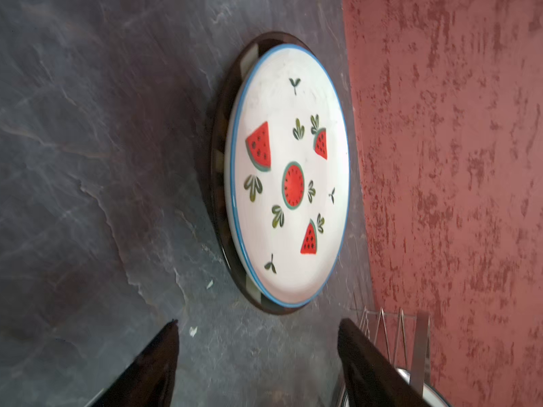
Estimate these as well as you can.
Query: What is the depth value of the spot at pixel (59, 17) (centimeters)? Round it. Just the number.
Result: 9
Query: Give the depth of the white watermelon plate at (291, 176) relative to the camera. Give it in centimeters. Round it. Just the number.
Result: 21
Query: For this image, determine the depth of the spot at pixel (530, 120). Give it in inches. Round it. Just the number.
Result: 13
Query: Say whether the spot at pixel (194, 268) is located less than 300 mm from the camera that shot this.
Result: yes
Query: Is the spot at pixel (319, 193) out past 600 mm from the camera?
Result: no
